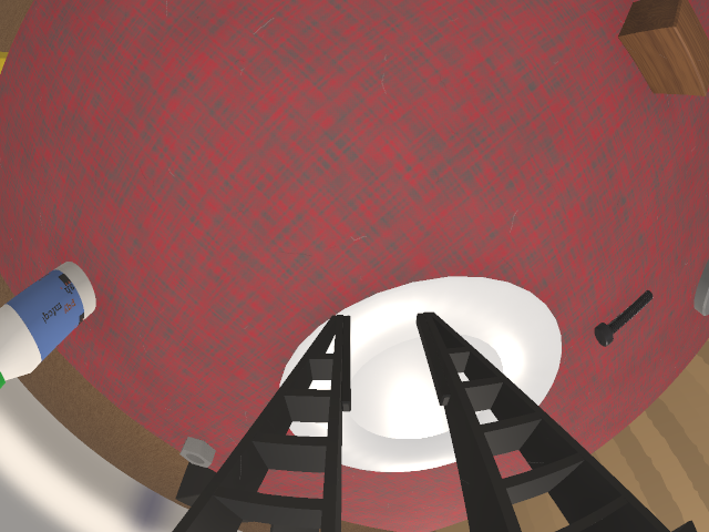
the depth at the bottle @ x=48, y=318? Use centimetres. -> around 10.8 centimeters
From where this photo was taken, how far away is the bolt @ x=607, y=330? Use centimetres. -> around 15.7 centimeters
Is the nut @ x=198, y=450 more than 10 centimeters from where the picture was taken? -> yes
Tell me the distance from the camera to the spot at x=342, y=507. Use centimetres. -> around 29.4 centimeters
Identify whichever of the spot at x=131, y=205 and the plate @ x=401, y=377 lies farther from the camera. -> the plate @ x=401, y=377
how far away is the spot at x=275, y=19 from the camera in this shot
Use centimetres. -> around 9.6 centimeters
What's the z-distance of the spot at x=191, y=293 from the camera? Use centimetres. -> around 15.4 centimeters
